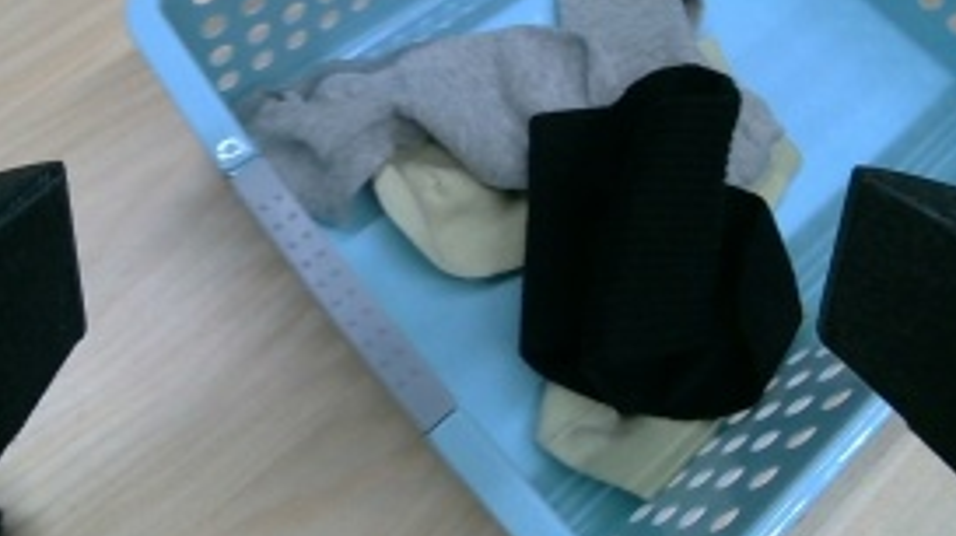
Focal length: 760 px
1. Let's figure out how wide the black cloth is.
Approximately 3.1 inches.
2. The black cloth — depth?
Approximately 8.4 inches.
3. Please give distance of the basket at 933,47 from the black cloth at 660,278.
Approximately 8.2 inches.
